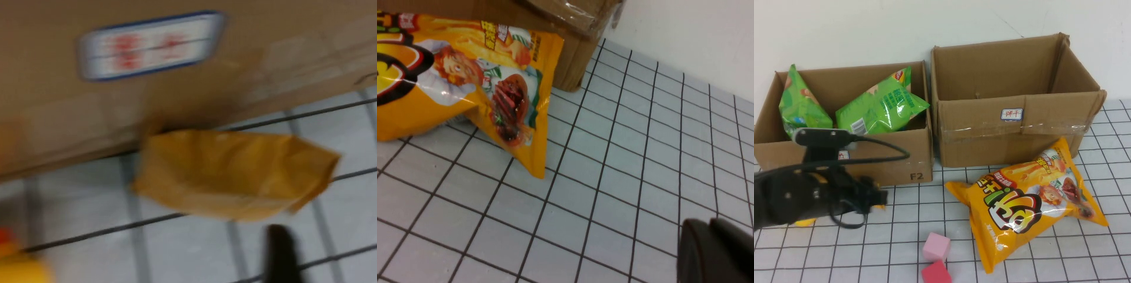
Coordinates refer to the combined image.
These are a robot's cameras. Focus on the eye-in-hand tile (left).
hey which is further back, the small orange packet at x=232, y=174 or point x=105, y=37 the small orange packet at x=232, y=174
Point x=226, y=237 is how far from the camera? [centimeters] 20.8 cm
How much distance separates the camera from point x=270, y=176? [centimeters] 16.2 cm
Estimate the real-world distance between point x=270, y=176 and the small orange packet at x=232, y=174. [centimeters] 1.5 cm
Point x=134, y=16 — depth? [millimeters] 104 mm
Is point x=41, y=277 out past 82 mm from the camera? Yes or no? yes
